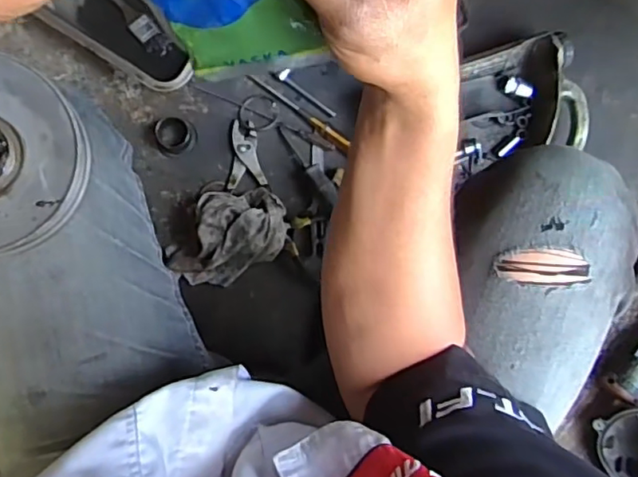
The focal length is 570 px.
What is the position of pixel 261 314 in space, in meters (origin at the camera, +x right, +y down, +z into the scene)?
(-0.084, 0.112, 0.851)

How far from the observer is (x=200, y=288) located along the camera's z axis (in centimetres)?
85.0

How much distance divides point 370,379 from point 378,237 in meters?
0.11

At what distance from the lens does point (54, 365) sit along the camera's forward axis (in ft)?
1.42

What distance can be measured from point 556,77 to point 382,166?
2.035ft

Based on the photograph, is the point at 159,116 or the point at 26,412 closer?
the point at 26,412

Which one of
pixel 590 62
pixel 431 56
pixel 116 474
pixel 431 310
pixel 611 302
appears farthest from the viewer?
pixel 590 62

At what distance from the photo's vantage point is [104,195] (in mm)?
440

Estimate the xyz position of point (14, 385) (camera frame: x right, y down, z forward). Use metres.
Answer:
(-0.220, 0.106, 0.425)

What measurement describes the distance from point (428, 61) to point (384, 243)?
12.0cm

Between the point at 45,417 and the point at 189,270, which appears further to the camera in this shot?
the point at 189,270

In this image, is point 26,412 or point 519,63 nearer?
point 26,412

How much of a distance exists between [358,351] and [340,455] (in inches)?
2.99

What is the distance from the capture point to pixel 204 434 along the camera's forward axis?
1.287 ft

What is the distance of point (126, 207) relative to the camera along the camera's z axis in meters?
0.47

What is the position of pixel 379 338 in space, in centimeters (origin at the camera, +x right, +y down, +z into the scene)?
(4.0, 6.7, 38.0)

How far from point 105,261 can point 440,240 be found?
25.4 centimetres

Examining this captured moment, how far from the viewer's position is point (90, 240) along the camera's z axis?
42.9cm

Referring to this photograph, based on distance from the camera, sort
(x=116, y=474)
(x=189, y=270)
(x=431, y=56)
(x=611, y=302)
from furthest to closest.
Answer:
(x=189, y=270)
(x=611, y=302)
(x=116, y=474)
(x=431, y=56)

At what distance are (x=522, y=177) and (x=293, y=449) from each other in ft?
0.83

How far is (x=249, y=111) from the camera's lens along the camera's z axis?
0.86 meters

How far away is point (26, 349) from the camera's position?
0.42m

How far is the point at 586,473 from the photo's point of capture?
0.30 metres
